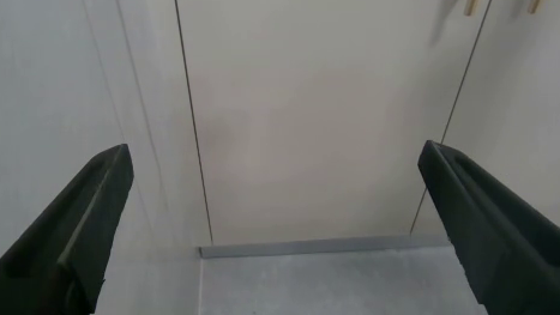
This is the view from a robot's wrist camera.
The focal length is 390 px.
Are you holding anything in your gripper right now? No, your gripper is open with nothing between its fingers.
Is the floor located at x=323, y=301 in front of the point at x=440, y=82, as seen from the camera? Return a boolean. False
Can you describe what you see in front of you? You're facing pale, flat cabinet doors with thin dark gaps between them and small tan handles at the top right. A grey strip runs along the bottom of the doors, above a plain grey floor, and there's a pale surface on the left. Your two dark gripper fingers reach in from the left and right edges.
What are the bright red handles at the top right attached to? The handles are tan or gold-coloured, not red, and they're on the pale cabinet doors.
